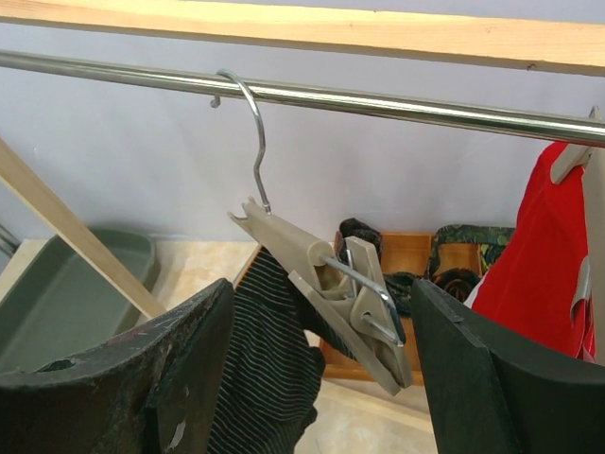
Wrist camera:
Question: Out of the point at (x=503, y=25) and the point at (x=343, y=170), which is closer in?
Answer: The point at (x=503, y=25)

Question: Which lies at a shorter distance from the camera: the point at (x=105, y=180) or the point at (x=428, y=118)?
Answer: The point at (x=428, y=118)

Question: For the point at (x=184, y=59) and the point at (x=372, y=235), which is farther from the camera?
Answer: The point at (x=372, y=235)

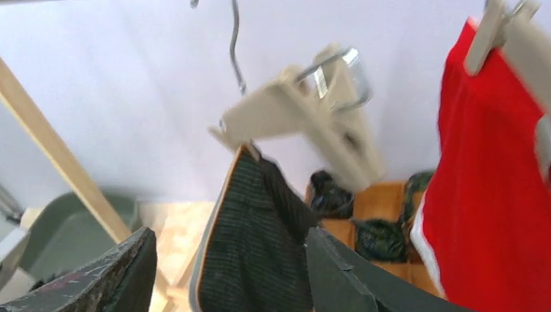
Question: Out of the point at (x=384, y=247) and the point at (x=50, y=269), which is closer in?
Answer: The point at (x=384, y=247)

Question: Which lies at a shorter distance from the camera: the point at (x=204, y=80) or the point at (x=537, y=302)?
Answer: The point at (x=537, y=302)

Question: For the point at (x=76, y=4) and the point at (x=162, y=301), which is farther from the camera?
Answer: The point at (x=162, y=301)

